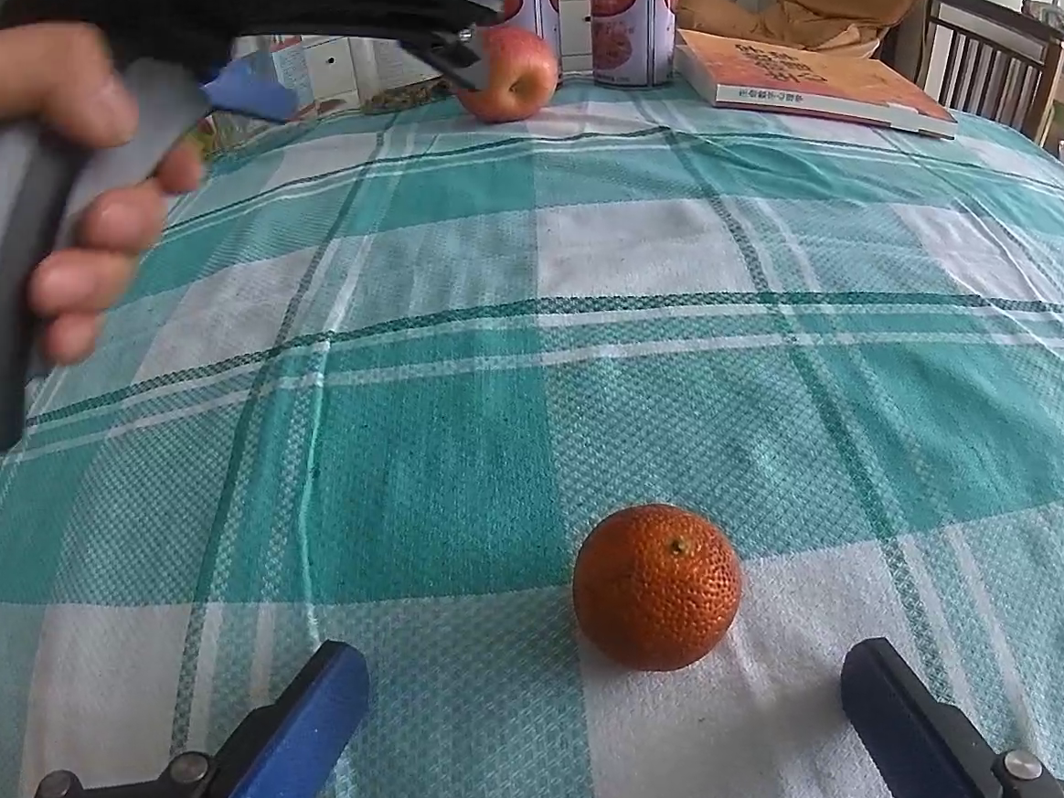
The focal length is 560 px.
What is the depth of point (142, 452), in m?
0.15
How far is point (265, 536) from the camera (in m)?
0.13
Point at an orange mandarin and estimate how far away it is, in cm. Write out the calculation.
Location: (657, 601)
Endpoints: (572, 587), (742, 587)
Span in the image = 742 - 572 = 170 px
Actual span ≈ 3.1 cm
Depth = focal length · actual span / span in the image = 560 · 3.1 / 170 = 10.2 cm
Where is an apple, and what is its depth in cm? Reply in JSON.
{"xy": [516, 79], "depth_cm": 27.2}
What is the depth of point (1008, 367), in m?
0.16
